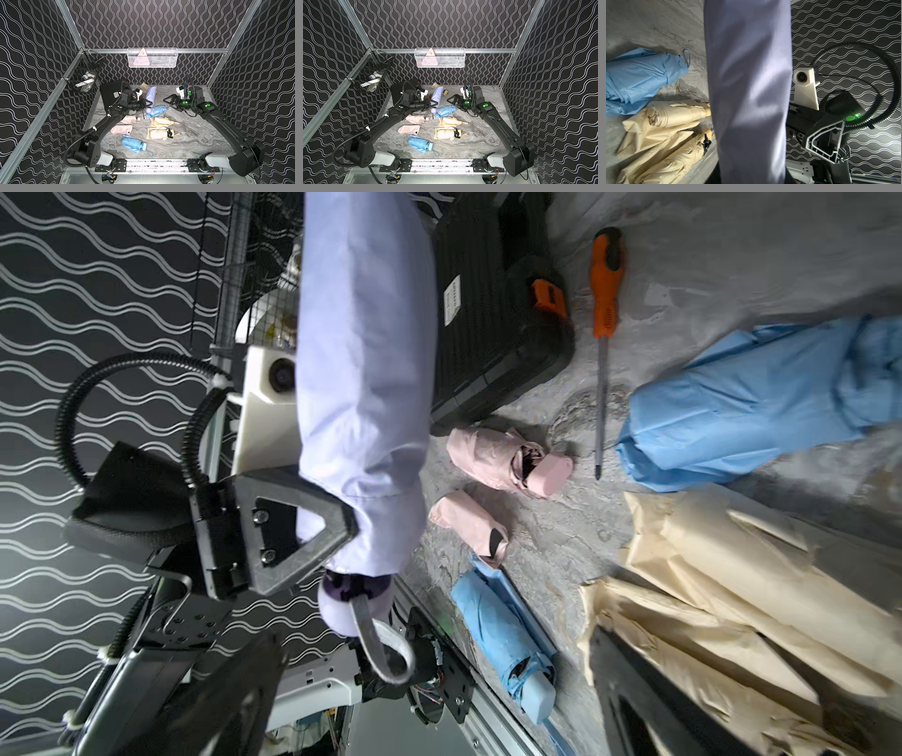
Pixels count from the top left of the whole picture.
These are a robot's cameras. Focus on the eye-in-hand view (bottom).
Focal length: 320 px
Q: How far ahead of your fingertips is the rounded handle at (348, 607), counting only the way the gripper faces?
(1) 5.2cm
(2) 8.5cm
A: (1)
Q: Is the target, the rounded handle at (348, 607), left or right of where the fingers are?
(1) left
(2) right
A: (1)
